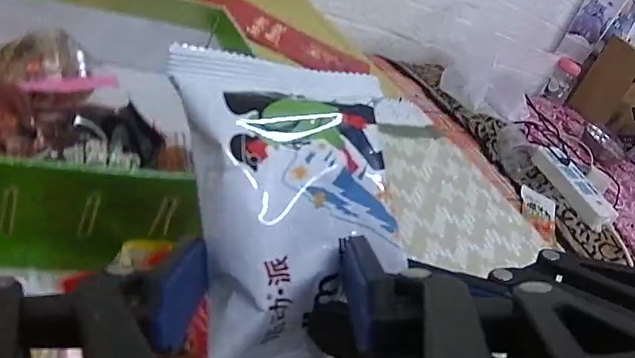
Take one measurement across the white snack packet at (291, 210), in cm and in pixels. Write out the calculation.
Real span: about 5.4 cm
Opposite edges: (201, 222), (386, 198)
Apparent span = sqrt((386 - 201)^2 + (222 - 198)^2) = 187 px
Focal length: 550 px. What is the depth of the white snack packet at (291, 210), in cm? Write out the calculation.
Distance from the camera = focal length * real span / apparent span = 550 * 5.4 / 187 = 15.9 cm
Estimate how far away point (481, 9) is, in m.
1.157
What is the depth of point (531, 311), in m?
0.086
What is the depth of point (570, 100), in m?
1.497
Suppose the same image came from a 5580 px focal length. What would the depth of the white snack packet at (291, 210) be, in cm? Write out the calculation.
Distance from the camera = focal length * real span / apparent span = 5580 * 5.4 / 187 = 161.1 cm
